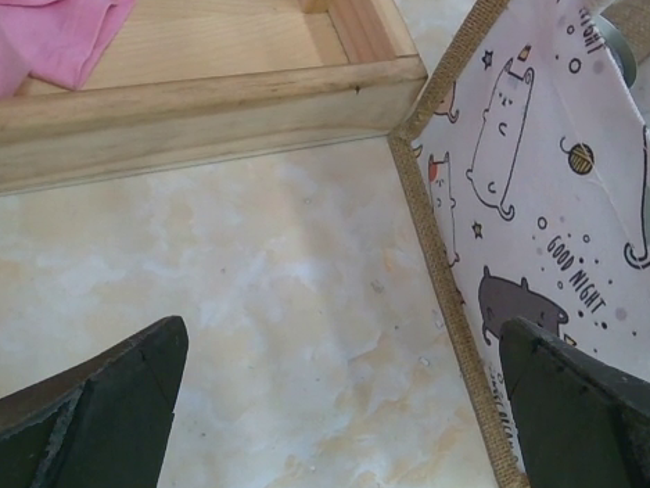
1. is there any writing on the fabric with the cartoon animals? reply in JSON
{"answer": "yes"}
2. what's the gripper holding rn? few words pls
Nothing, jaws are open
3. Is the bag panel @ (541, 207) more distant from the camera than 300 mm? True or false?
False
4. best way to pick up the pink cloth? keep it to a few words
Pinch a fold and lift gently
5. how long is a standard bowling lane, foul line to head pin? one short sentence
It's 60 feet, or about 18.3 metres, from the foul line to the head pin.
